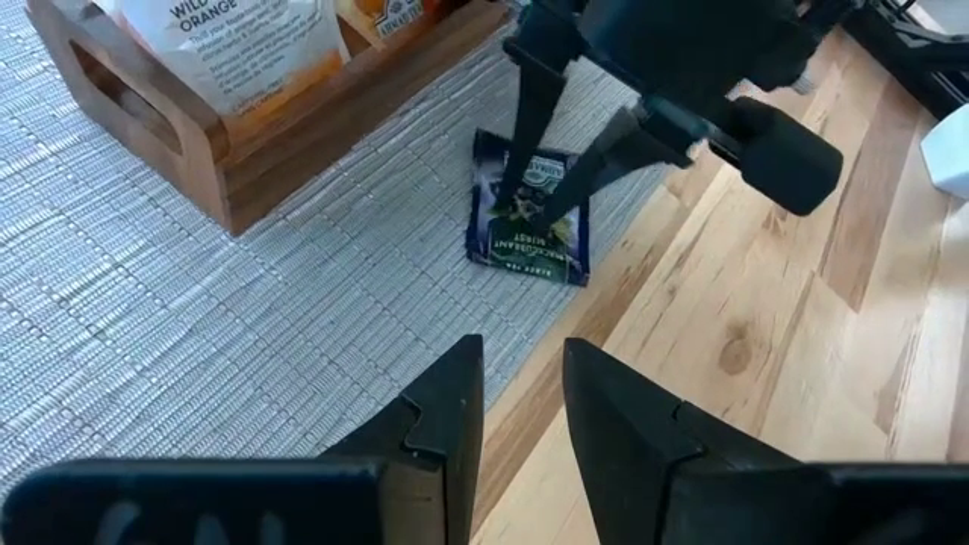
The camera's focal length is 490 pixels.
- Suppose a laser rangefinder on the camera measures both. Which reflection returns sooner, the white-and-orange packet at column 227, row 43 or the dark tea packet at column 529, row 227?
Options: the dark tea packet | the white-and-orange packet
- the white-and-orange packet
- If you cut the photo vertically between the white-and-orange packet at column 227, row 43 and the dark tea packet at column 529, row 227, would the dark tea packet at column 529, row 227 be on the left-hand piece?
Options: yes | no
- no
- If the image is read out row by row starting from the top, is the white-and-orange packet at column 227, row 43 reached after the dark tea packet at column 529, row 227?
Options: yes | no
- no
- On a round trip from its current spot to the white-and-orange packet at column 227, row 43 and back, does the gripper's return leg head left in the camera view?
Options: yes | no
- no
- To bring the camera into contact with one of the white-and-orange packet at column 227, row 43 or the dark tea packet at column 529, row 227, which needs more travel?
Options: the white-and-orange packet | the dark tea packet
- the dark tea packet
